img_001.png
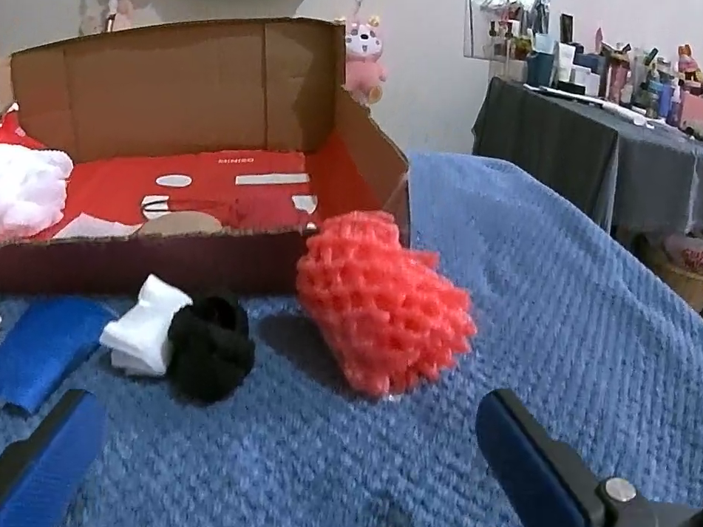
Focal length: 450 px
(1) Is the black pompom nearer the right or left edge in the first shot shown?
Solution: left
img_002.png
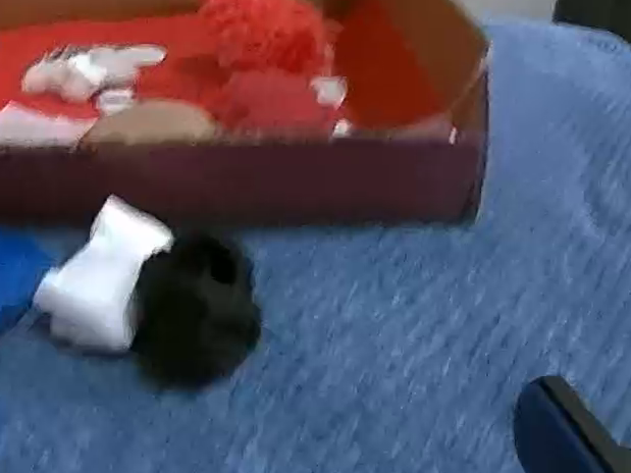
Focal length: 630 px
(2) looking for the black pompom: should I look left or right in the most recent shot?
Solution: left
